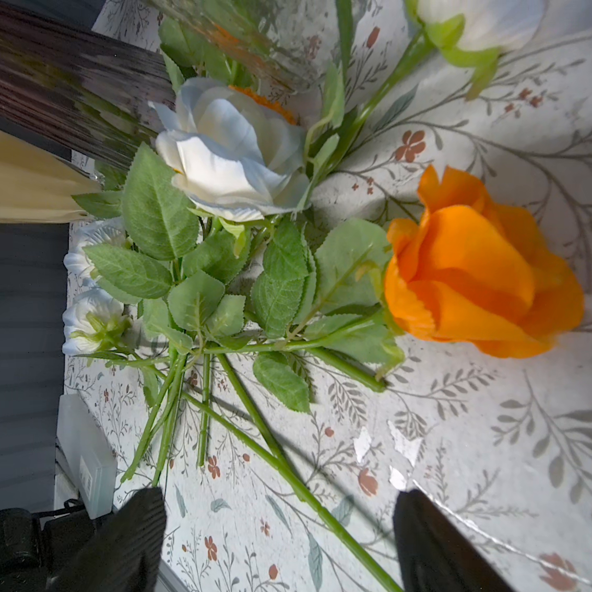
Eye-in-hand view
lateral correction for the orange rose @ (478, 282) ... Right.
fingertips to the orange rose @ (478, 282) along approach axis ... 1.5 inches.
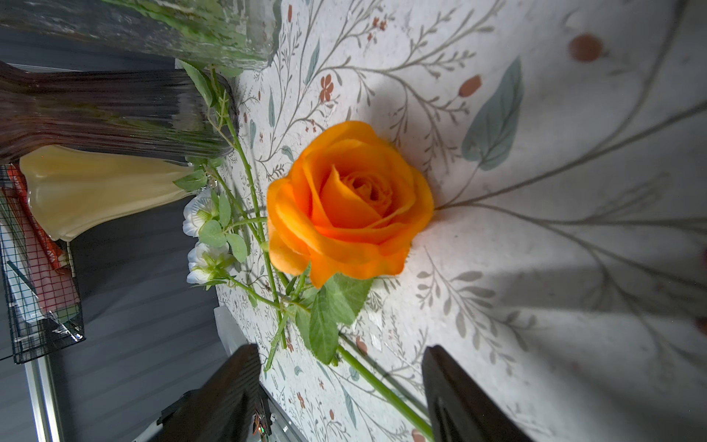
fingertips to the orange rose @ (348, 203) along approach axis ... 1.0 inches.
